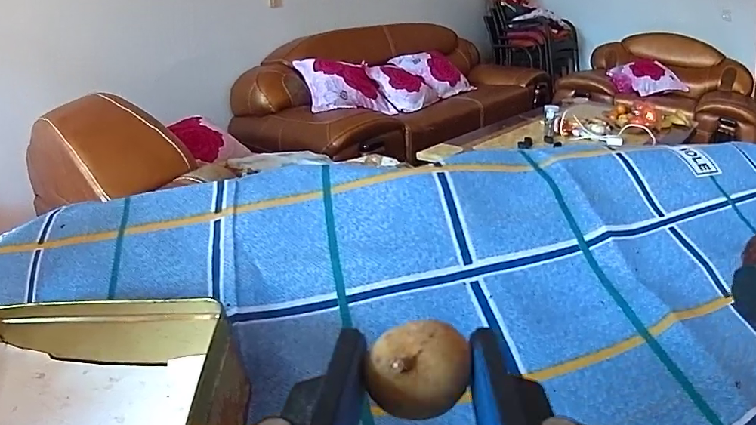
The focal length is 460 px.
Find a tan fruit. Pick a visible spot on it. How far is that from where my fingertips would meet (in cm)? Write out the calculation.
Where the fingertips would meet: at (415, 346), depth ≈ 13.1 cm
Tan fruit: at (416, 369), depth ≈ 10.3 cm
Ahead = object depth − fingertip depth = 10.3 − 13.1 = -2.8 cm
Right of the fingertips ≈ 0.0 cm
Down from the fingertips ≈ -0.2 cm
Straight-line distance = √(ahead² + right² + down²) = √((-2.8)² + 0.0² + (-0.2)²) = 2.8 cm
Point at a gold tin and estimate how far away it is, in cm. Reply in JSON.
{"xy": [97, 315], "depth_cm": 20.9}
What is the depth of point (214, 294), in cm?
25.9
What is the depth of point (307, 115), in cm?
216.5
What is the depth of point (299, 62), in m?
2.37
